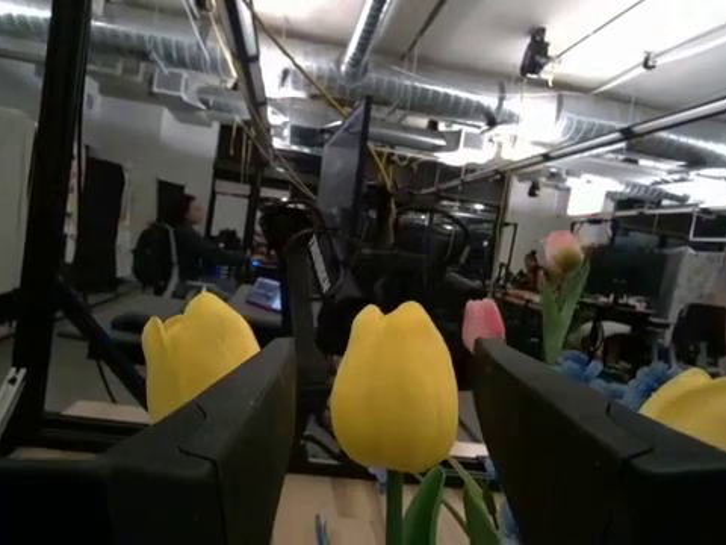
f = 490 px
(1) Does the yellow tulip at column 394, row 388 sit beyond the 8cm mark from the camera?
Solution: Yes
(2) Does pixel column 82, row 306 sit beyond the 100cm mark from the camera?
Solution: No
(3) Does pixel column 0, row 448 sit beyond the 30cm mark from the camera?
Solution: Yes
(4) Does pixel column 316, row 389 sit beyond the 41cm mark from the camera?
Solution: Yes
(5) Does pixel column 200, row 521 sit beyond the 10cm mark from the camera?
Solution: No
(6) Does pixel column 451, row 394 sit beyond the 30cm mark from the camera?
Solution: No
